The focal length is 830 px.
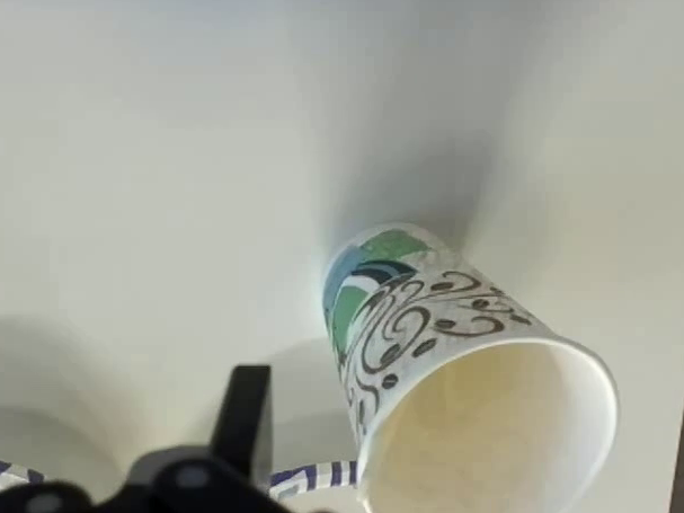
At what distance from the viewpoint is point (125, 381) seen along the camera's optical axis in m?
0.34

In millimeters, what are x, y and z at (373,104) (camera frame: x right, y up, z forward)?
(12, 57, 316)

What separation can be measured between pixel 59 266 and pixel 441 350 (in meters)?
0.15

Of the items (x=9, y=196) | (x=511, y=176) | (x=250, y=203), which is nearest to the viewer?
(x=9, y=196)

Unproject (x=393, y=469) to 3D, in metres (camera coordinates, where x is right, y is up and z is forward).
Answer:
(0.018, -0.075, 0.286)

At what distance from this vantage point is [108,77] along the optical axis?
11.32 inches

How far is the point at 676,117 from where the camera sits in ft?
1.16

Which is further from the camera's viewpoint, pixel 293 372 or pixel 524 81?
pixel 293 372

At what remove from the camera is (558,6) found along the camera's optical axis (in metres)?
0.32

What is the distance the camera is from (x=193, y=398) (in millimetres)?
357

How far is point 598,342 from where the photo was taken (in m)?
0.40

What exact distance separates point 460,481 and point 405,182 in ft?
0.39

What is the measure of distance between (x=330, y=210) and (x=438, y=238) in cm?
5.0

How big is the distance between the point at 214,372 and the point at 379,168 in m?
0.11

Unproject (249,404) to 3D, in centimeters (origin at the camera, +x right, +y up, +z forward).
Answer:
(-1.6, -2.5, 13.8)

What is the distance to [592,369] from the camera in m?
0.26

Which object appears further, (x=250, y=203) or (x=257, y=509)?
(x=250, y=203)

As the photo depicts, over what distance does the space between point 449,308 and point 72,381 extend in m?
0.17

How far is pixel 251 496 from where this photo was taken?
0.11 m

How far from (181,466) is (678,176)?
0.31m

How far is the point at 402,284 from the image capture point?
286mm

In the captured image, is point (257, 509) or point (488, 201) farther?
point (488, 201)

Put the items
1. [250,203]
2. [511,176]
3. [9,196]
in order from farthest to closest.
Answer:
[511,176] → [250,203] → [9,196]
